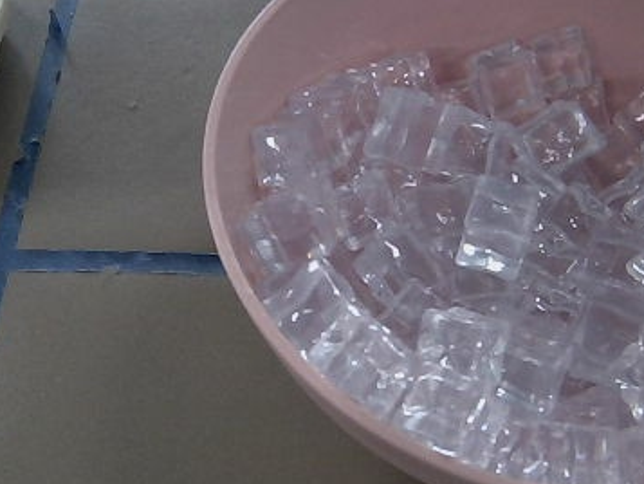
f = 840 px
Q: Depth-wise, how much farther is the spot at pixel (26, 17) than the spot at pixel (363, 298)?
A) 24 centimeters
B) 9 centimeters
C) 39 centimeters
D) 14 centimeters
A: D
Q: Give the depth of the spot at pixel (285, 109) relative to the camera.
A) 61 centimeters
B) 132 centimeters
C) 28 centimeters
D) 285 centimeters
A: C
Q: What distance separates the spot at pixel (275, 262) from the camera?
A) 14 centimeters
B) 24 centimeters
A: B
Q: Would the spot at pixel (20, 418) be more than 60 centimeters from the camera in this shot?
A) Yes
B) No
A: B
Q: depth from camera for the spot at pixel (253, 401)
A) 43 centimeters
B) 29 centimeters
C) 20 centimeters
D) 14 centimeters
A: B
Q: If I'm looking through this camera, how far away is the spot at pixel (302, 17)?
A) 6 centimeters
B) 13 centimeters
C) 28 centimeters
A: C
